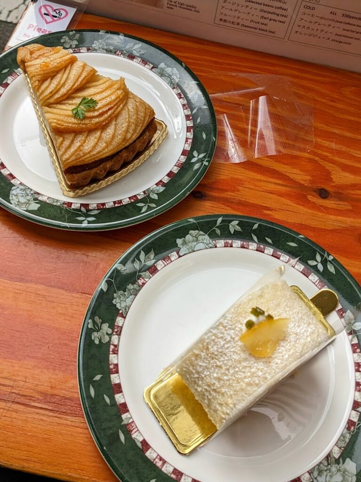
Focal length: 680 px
Edge to edge, how wide is the gold foil cake board @ (186, 405)?
=> 44 mm
Not the length, the width: how wide is the transparent plastic sleeve @ (259, 116)?
=> 72 mm
Along its longest axis, how long is the candied lemon slice @ (264, 337)?
=> 28 mm
What is the real-world size of the gold foil cake board @ (186, 405) at its longest?
=> 127 mm
